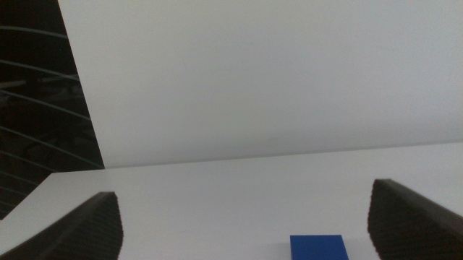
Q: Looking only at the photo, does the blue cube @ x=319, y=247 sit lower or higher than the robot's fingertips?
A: lower
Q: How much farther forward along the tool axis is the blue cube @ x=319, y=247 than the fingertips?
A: 15.4cm
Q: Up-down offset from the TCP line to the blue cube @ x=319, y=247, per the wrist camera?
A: down 15.4cm
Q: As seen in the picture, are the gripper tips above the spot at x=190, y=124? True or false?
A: false
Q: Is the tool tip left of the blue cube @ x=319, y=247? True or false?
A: true
